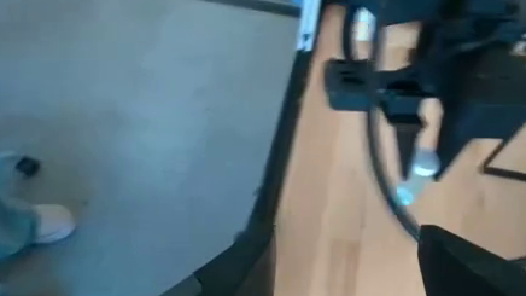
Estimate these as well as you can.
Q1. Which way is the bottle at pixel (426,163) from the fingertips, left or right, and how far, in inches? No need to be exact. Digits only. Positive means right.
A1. +3

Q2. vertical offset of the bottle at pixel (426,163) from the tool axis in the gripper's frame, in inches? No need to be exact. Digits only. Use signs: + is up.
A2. -2

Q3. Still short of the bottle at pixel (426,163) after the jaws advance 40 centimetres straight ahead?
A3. No.

